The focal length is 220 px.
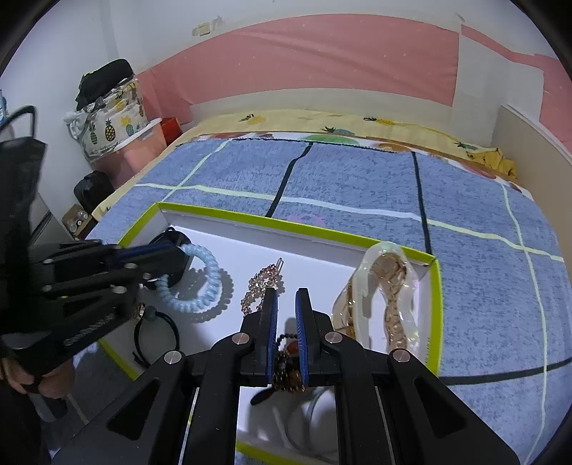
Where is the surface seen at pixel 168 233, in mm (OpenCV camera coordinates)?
(-114, -7, 197)

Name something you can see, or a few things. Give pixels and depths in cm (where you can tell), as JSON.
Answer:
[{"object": "dark red beaded bracelet", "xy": [287, 372]}, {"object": "light-blue spiral hair tie", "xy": [200, 286]}, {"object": "pink rhinestone hair clip", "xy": [258, 283], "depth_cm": 16.3}, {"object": "round brown button hair tie", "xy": [157, 329]}]

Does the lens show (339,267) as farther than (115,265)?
Yes

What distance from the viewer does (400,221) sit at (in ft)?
0.65

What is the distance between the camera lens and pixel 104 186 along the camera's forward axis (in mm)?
1016

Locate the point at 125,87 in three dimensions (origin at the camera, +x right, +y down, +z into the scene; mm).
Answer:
(-912, -877, 772)

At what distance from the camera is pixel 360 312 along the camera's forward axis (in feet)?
0.35

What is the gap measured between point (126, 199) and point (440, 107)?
1350 mm

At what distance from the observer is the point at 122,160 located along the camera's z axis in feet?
3.21

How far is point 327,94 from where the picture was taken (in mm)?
1012

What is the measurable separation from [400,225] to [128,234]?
276 mm

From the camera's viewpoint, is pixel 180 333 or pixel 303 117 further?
pixel 303 117

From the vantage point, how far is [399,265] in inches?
5.04

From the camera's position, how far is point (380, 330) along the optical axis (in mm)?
134

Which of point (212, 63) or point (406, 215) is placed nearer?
point (406, 215)

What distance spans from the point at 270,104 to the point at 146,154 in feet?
2.70

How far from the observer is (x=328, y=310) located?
0.490 ft

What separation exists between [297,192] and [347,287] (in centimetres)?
13.4
